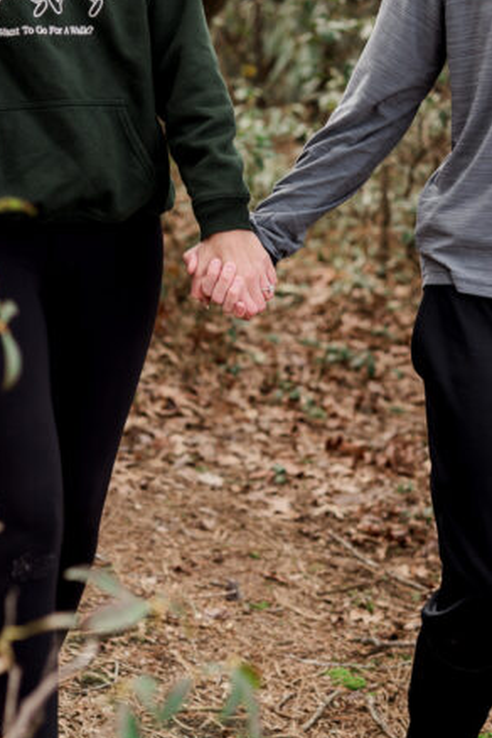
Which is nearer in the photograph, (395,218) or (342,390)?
(342,390)

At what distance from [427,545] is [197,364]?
6.51 feet

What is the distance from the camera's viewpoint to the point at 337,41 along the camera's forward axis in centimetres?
929

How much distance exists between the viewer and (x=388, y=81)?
3.17 metres

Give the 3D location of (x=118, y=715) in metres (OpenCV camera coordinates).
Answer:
(-0.14, 0.39, 1.81)

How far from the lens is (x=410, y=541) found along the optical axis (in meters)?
6.14

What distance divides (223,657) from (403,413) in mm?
3285

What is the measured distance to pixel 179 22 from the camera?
3146mm

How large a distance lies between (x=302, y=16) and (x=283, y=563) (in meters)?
5.20

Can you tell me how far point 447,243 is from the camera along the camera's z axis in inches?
120

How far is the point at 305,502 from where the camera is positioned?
647 centimetres

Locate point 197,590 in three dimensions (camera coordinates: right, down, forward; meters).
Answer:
(-0.16, 0.74, 5.30)

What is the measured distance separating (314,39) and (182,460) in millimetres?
3655

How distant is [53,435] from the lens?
3.01m

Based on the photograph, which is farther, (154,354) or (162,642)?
(154,354)

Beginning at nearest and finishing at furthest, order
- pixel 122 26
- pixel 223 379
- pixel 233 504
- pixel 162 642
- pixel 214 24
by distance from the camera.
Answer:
pixel 122 26 → pixel 162 642 → pixel 233 504 → pixel 223 379 → pixel 214 24

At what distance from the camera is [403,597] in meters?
5.56

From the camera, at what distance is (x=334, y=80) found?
30.5 feet

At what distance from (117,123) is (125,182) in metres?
0.12

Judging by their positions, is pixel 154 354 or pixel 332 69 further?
pixel 332 69

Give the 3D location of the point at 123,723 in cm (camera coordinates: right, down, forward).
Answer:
(-14, 40, 179)

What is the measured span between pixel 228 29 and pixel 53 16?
7759 millimetres

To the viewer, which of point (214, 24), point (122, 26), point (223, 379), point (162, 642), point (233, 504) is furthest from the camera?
point (214, 24)
